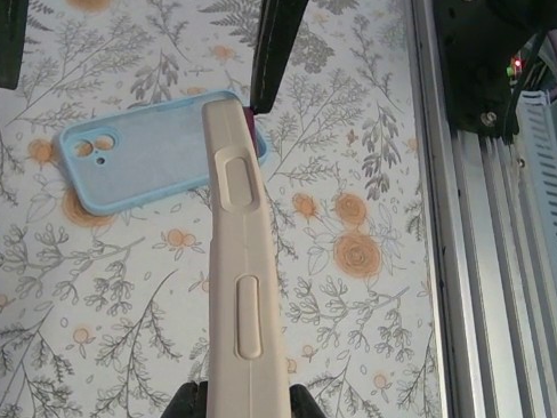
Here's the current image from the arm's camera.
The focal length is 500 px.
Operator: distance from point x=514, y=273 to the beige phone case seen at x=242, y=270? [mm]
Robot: 389 millimeters
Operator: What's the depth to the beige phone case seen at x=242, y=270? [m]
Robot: 0.089 meters
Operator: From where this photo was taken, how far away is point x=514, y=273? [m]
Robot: 0.420 meters
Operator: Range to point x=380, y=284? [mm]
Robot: 382 millimeters
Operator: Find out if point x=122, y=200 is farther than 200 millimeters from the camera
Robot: yes
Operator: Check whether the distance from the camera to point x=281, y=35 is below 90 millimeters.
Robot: no
